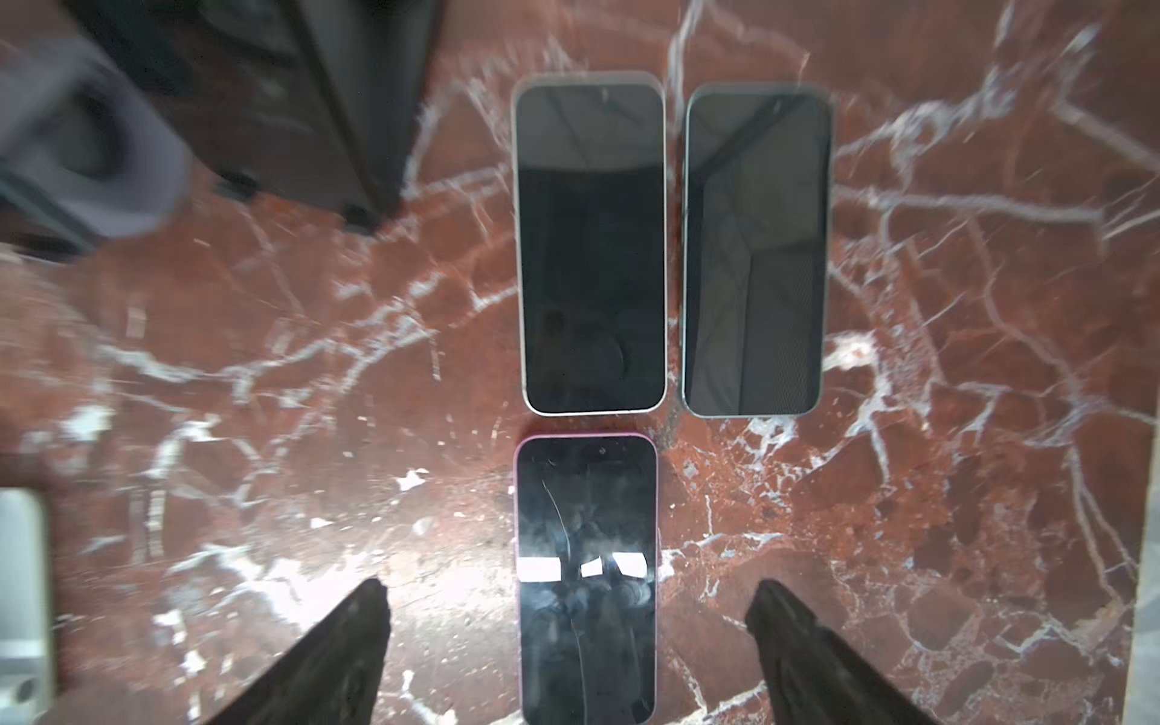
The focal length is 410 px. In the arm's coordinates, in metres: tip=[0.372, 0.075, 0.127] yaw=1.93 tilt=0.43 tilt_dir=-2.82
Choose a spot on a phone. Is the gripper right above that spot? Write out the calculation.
Phone: pixel (586, 479)
Spot straight below the gripper: (556, 466)
Error right in the image ≈ 0.015 m
Error up in the image ≈ -0.007 m
Image right, in the arm's axes = (cos(yaw), sin(yaw)) = (cos(1.93), sin(1.93)) = (-0.352, 0.936)
Image up, in the arm's axes = (-sin(yaw), cos(yaw)) = (-0.936, -0.352)
Move = error right × image right + error up × image up = 0.015 × (-0.352, 0.936) + (-0.007) × (-0.936, -0.352) = (0.001, 0.017) m
Target = tip + move = (0.372, 0.075) + (0.001, 0.017) = (0.373, 0.092) m
Distance to move = √(0.001² + 0.017²) = 0.017 m
Lined up (within 0.02 m)? 0.017 < 0.02, so yes
